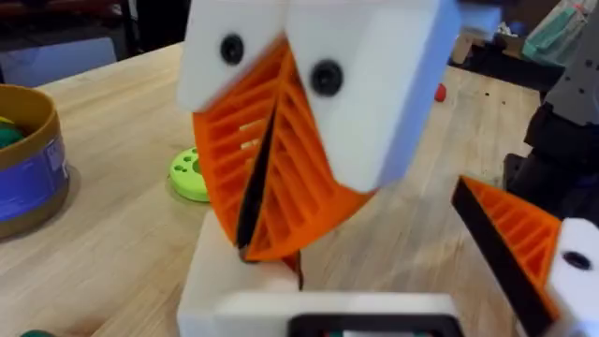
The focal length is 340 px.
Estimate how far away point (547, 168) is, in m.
0.405
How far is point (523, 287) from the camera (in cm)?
14.5
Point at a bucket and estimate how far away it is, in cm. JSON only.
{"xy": [28, 159], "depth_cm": 29.0}
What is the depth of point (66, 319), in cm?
27.0
